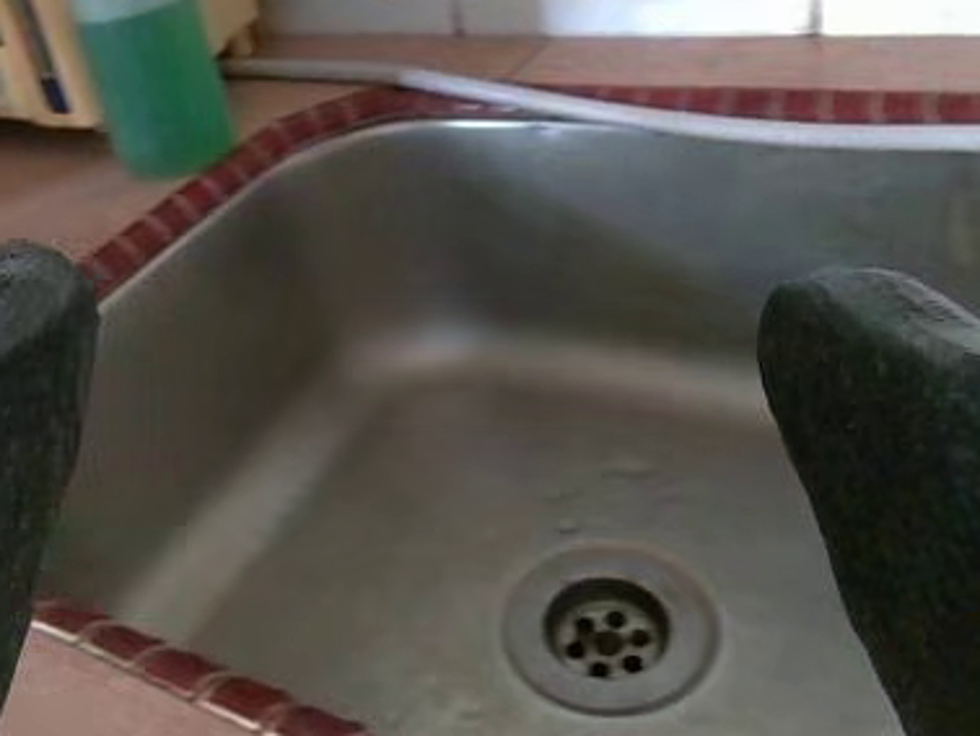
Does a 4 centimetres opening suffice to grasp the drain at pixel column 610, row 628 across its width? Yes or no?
no
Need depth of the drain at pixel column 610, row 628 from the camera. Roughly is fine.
43 centimetres
